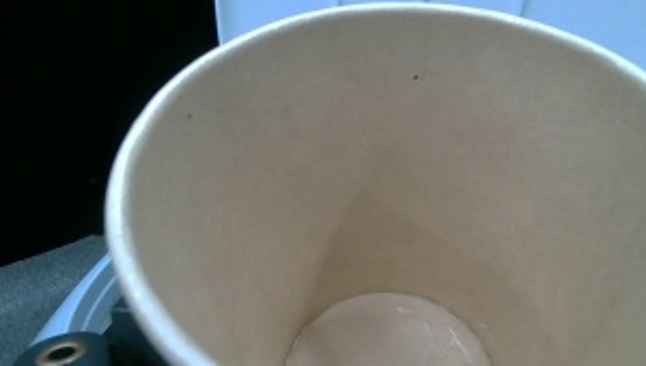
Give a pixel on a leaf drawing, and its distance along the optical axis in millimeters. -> The camera can't see the leaf drawing from here.
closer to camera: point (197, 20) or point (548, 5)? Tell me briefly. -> Point (548, 5), it seems.
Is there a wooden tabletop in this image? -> no
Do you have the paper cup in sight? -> yes
